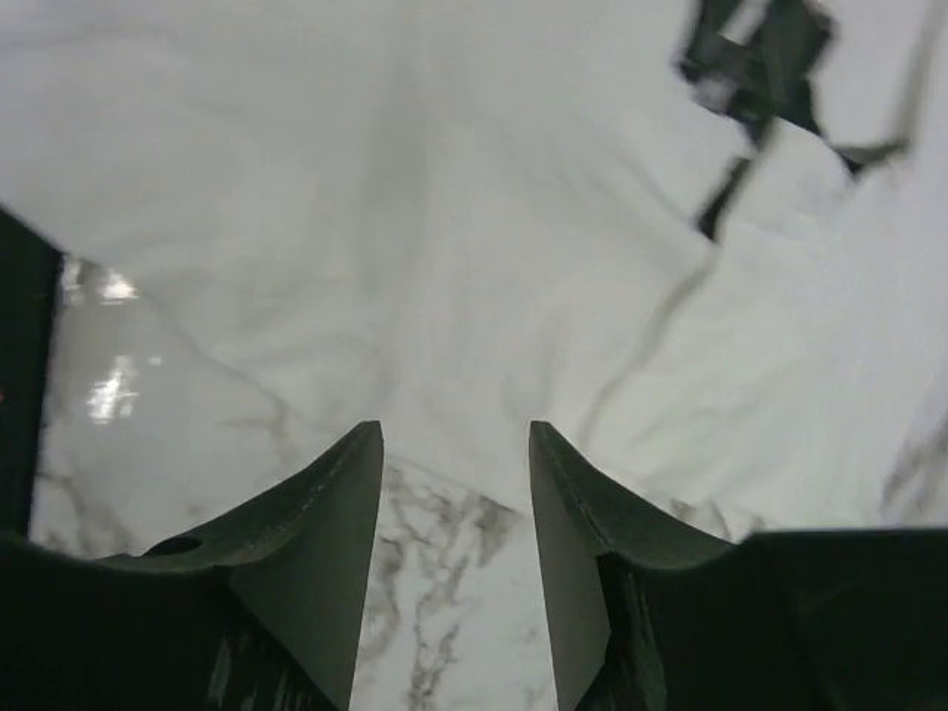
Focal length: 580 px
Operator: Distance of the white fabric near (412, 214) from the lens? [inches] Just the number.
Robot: 9
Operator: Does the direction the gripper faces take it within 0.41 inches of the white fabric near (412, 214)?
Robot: No.
